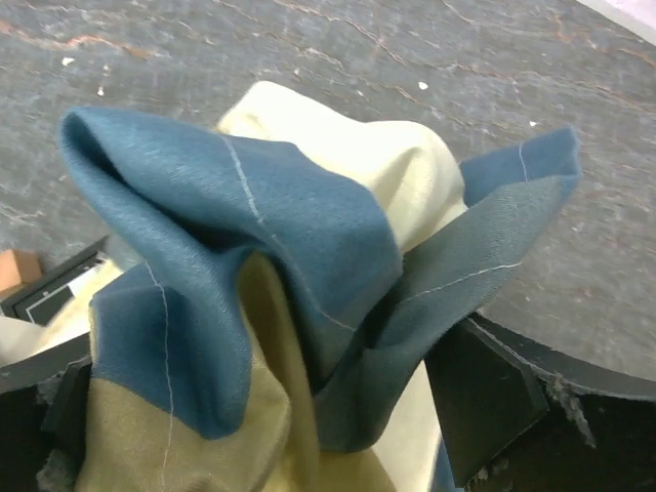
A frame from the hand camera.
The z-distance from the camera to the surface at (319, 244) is 9 cm.
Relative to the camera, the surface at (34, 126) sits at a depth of 38 cm.
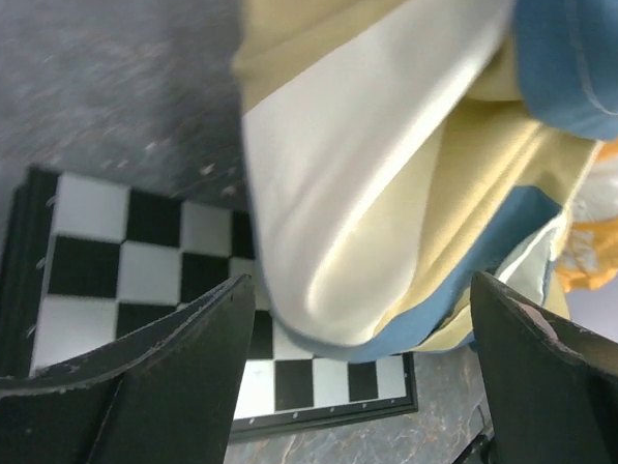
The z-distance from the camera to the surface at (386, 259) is 17 cm.
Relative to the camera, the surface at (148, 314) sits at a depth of 28 cm.
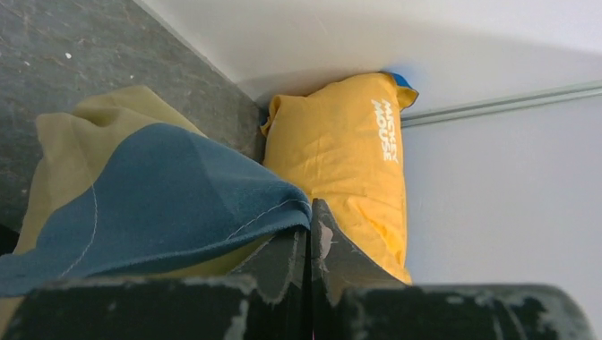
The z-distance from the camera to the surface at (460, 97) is 91 cm.
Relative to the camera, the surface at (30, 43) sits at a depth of 45 cm.
